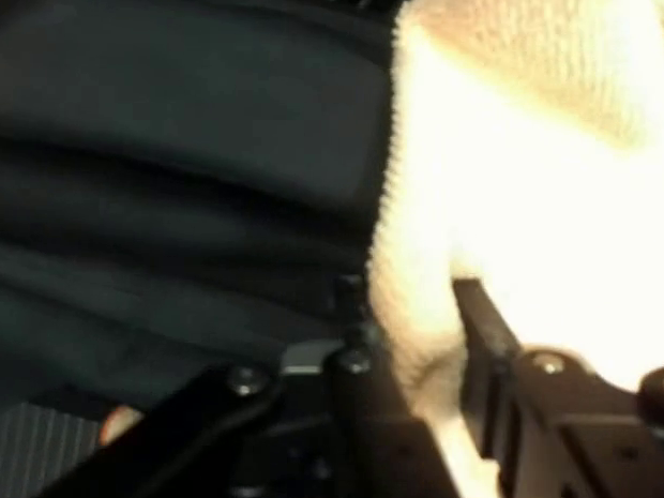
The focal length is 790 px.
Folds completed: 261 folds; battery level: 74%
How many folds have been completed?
261 folds
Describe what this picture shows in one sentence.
A black gripper is closing on a pale cream, fuzzy cloth that is brightly lit, with dark, creased material to the left.
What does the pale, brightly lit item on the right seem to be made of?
It seems to be made of a soft, fuzzy fabric like terry cloth.
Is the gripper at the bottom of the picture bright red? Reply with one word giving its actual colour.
Black.
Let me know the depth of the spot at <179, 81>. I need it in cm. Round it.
14 centimetres
